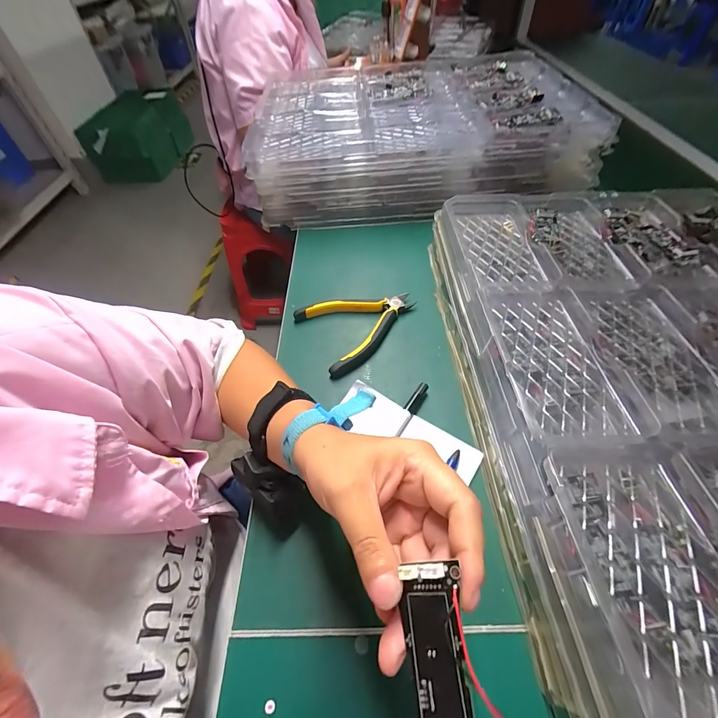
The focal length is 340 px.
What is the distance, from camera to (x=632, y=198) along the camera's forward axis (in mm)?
479

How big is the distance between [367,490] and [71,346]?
0.184m

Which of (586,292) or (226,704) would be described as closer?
(226,704)

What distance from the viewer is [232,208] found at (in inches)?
46.87

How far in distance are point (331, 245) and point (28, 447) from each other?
0.546 m

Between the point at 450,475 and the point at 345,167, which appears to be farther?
the point at 345,167

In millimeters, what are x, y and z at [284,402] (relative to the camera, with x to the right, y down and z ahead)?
(-57, 33, 265)

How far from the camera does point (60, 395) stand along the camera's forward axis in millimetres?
181

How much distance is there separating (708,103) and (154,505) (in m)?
2.051

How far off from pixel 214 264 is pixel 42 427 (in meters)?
1.989

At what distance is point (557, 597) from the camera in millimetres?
208

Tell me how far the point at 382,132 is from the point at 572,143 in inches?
11.44

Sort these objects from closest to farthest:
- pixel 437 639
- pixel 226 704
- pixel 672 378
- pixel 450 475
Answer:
pixel 437 639, pixel 450 475, pixel 226 704, pixel 672 378

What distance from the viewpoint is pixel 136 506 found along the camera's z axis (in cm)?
20.7

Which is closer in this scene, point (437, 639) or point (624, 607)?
point (437, 639)

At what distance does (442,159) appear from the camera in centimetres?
52.3

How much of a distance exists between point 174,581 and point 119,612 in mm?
35

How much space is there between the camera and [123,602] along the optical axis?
0.683 feet

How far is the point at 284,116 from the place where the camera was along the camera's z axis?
64.4cm

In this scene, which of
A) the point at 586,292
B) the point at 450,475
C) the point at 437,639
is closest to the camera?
the point at 437,639

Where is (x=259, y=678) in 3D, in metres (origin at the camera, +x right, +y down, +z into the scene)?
(-0.067, 0.215, 0.232)

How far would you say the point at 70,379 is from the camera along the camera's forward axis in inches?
7.40

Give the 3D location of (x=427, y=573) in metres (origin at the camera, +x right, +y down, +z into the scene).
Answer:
(0.029, 0.090, 0.145)
